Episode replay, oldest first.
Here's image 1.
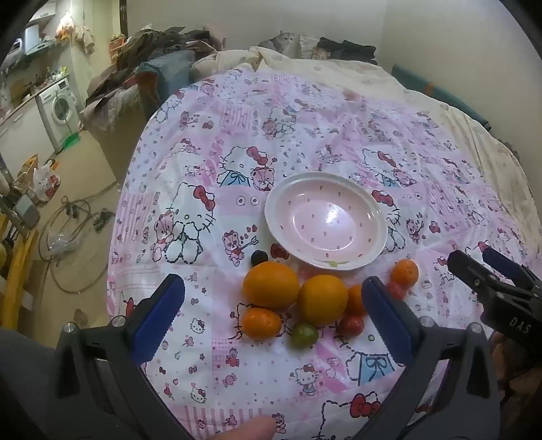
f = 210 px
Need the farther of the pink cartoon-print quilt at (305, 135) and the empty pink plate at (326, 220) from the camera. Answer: The pink cartoon-print quilt
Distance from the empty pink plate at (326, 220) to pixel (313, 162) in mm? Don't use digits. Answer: One hundred forty-three millimetres
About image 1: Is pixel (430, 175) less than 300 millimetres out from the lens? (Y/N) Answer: N
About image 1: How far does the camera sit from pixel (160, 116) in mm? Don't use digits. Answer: Three hundred eighty-eight millimetres
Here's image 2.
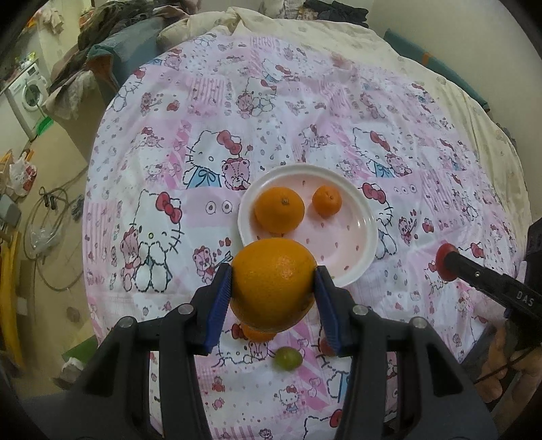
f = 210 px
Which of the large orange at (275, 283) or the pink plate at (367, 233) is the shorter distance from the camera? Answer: The large orange
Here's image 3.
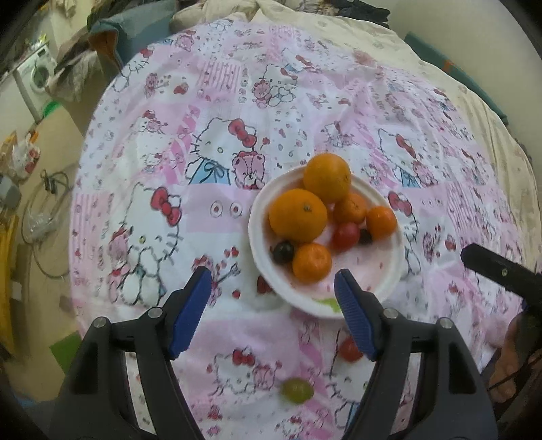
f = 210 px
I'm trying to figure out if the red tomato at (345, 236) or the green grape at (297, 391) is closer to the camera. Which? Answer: The green grape
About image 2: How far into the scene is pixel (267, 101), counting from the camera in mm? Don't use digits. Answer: Four hundred one millimetres
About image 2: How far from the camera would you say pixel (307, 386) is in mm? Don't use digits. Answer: One hundred eighty-four millimetres
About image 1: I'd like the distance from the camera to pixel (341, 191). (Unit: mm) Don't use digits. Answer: Three hundred seventy-two millimetres
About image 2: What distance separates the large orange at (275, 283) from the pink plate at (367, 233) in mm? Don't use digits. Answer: Two hundred twenty-seven millimetres
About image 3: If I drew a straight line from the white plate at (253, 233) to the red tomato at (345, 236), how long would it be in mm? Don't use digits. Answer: One hundred six millimetres
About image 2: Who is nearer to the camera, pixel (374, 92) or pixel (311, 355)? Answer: Pixel (311, 355)
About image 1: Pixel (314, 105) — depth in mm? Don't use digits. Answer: Six hundred sixteen millimetres
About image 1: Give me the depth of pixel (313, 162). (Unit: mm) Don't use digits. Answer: Four hundred eighteen millimetres
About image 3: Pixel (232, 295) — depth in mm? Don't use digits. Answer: Two hundred four millimetres
